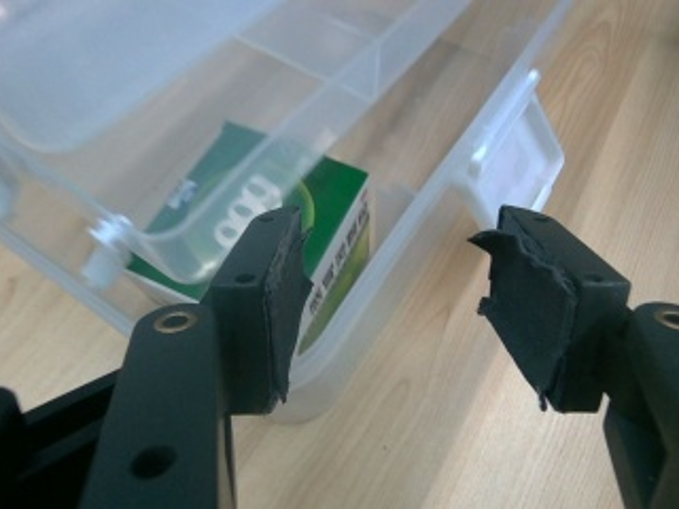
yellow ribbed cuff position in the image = Not in view.
pixel of the green carton = <334, 202>
pixel <143, 321> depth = 3.0 inches.
